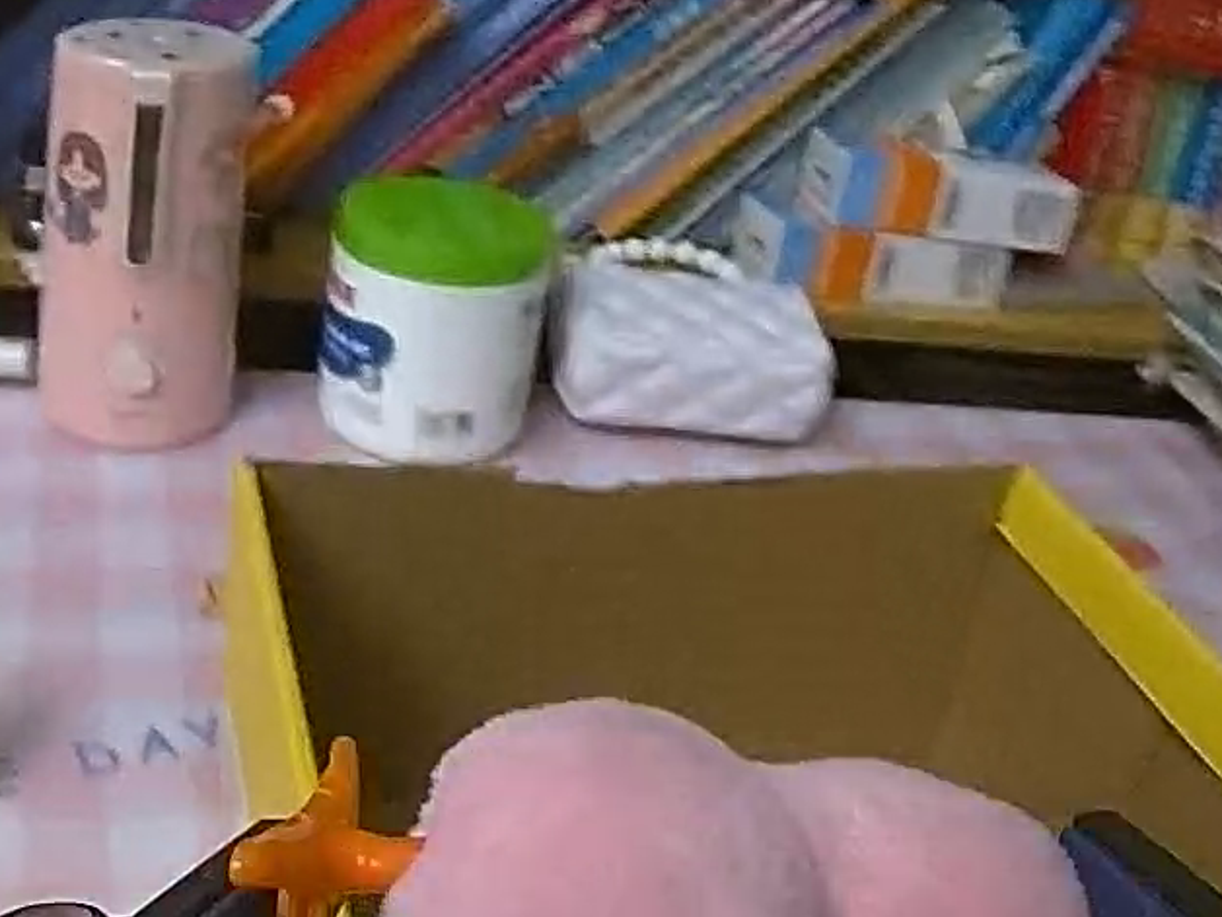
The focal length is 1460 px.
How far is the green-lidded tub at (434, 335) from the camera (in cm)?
61.2
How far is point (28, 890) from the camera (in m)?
0.36
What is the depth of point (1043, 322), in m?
0.82
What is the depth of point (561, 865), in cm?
11.6
